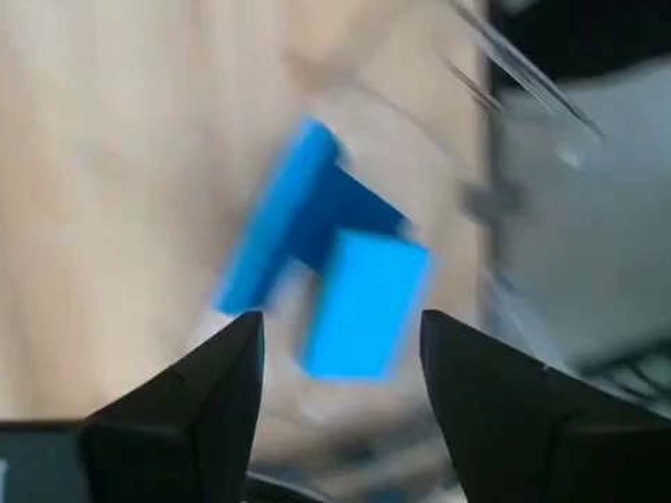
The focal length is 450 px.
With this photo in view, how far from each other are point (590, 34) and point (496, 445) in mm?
402

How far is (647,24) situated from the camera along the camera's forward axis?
1.286 feet

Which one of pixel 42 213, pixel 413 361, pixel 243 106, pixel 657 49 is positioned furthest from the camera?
pixel 657 49

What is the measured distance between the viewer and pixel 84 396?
0.263 m

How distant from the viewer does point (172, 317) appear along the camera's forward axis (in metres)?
0.278

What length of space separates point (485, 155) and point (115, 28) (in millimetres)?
267

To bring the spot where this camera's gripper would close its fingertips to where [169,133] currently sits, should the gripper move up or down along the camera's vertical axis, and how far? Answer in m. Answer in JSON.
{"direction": "up", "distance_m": 0.089}

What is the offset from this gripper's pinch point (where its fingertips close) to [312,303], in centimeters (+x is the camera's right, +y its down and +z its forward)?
(-1.9, 1.6, 20.5)

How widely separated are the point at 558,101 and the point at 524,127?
41 millimetres

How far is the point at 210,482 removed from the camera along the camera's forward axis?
0.064 meters

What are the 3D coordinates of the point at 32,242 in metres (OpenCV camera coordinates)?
(-0.168, -0.005, 0.238)

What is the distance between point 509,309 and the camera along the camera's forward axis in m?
0.359

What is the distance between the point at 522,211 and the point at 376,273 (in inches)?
6.38

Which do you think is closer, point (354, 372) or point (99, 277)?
point (99, 277)

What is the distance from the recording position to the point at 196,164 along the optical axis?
0.880 feet

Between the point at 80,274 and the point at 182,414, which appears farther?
the point at 80,274

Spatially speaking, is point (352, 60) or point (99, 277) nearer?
point (99, 277)

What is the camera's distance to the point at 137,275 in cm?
26.5

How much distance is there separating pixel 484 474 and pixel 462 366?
0.018 m

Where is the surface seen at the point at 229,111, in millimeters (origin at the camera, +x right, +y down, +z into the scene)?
(-64, -85, 271)

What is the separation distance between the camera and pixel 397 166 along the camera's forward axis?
32.4 cm

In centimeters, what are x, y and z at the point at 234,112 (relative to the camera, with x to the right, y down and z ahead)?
(-6.2, -8.5, 27.2)

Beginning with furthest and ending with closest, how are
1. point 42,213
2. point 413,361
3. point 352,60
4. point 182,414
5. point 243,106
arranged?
point 413,361
point 352,60
point 243,106
point 42,213
point 182,414

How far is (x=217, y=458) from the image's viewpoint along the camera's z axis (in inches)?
2.66

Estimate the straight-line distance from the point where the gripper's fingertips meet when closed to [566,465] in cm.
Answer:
5.9

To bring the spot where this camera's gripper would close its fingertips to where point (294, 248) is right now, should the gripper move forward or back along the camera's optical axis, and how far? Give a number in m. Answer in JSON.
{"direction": "forward", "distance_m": 0.174}

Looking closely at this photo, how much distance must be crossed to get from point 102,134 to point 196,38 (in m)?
0.077
